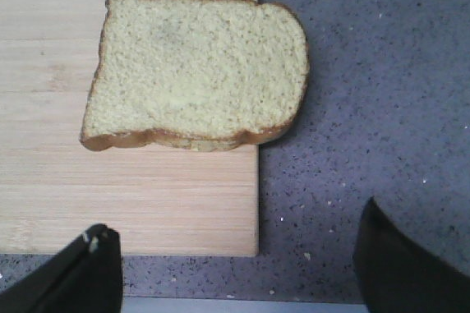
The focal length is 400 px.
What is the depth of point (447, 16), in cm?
30.6
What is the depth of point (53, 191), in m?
0.26
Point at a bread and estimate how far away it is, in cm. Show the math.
Position in the image: (203, 74)
Edge pixels: (95, 72), (306, 77)
Size in pixels = sqrt((306 - 95)^2 + (77 - 72)^2) = 211 px
Real size: about 13.9 cm
Depth = focal length * real size / size in pixels = 400 * 13.9 / 211 = 26.4 cm
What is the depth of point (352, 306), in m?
0.24
